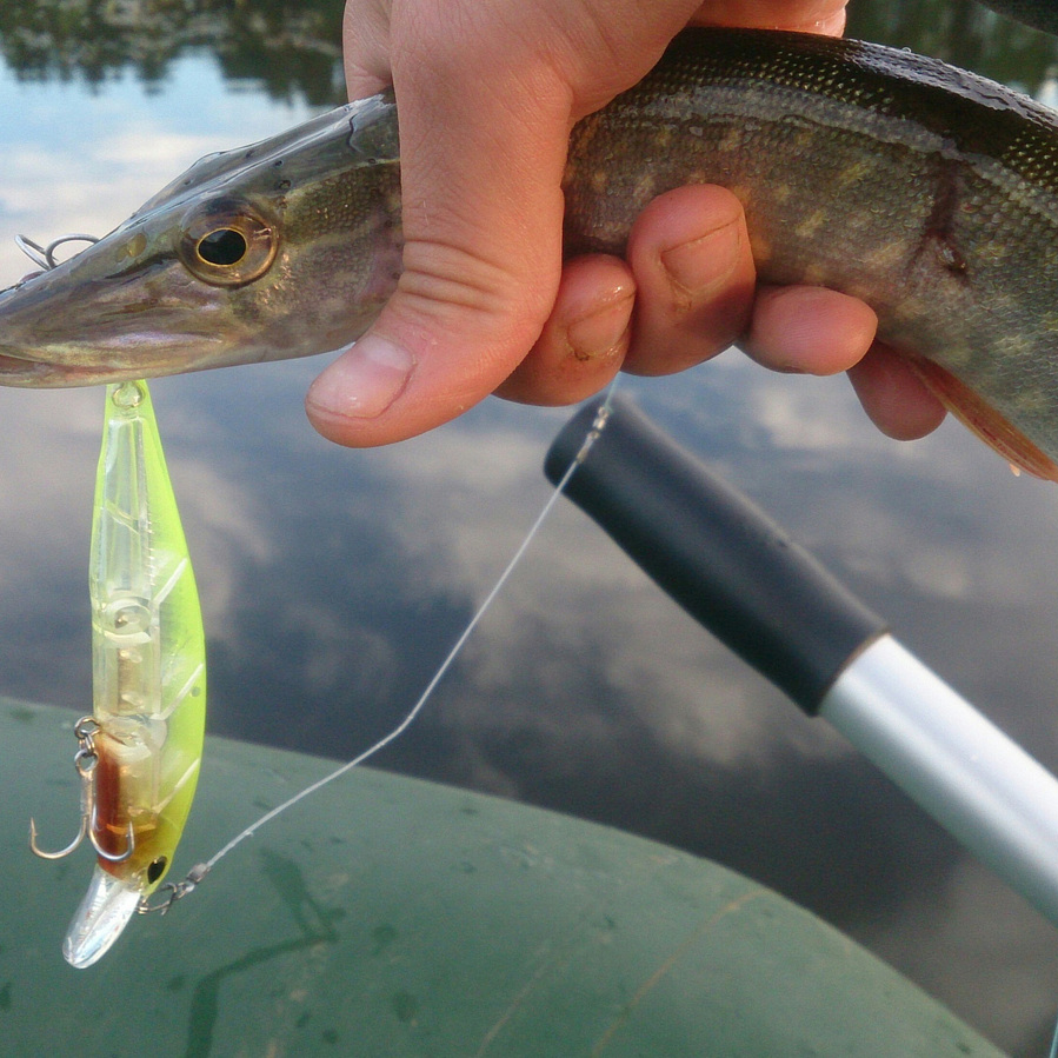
Of point (439, 1) and the fishing lure at (137, 680), which lies nearer to the camera? Use a full sentence. Point (439, 1) and the fishing lure at (137, 680) differ in depth, and the closer of them is point (439, 1).
What is the true 3D distance from point (503, 267) to the fishing lure at (137, 680) in inches? Use a full sentence. As the crow flies, point (503, 267) to the fishing lure at (137, 680) is 4.1 inches.
Determine the distance from point (439, 1) to point (459, 191). Measure in inches. Use a full sentence. Point (439, 1) and point (459, 191) are 1.2 inches apart.
